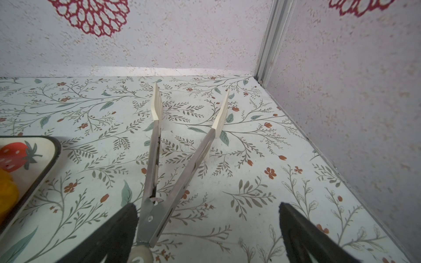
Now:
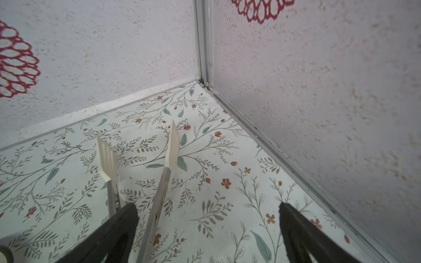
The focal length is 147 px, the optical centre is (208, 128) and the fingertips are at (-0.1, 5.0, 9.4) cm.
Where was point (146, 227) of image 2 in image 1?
[178, 178]
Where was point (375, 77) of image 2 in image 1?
out of view
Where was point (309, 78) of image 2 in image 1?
[416, 83]
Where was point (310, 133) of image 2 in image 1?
[394, 155]
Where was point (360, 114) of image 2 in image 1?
out of view
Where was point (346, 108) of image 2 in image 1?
out of view
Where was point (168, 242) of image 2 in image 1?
[195, 202]
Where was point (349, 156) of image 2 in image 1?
out of view
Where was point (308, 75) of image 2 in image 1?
[416, 79]
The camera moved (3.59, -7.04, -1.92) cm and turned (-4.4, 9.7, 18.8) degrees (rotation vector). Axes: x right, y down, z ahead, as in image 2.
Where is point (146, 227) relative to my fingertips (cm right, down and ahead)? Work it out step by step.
Same point in image 1: (178, 178)
Lens distortion: small, but non-square pixels can throw off triangulation
Depth by eye ~ 19.7 cm
Right of the camera ~ -8.4 cm
Down from the camera ~ 12.5 cm
Offset = (right, down, depth) - fingertips = (-8.4, 12.5, 19.7) - (-0.1, 5.0, 9.4) = (-8.3, 7.5, 10.3) cm
Between the fingers? no
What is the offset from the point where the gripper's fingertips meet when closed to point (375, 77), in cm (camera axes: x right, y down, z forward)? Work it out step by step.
Same point in image 1: out of view, so can't triangulate
Depth by eye ~ 17.3 cm
Right of the camera ~ 19.6 cm
Down from the camera ~ -5.6 cm
Offset = (right, down, depth) - fingertips = (19.6, -5.6, 17.3) - (-0.1, 5.0, 9.4) = (19.7, -10.6, 7.9) cm
Between the fingers? no
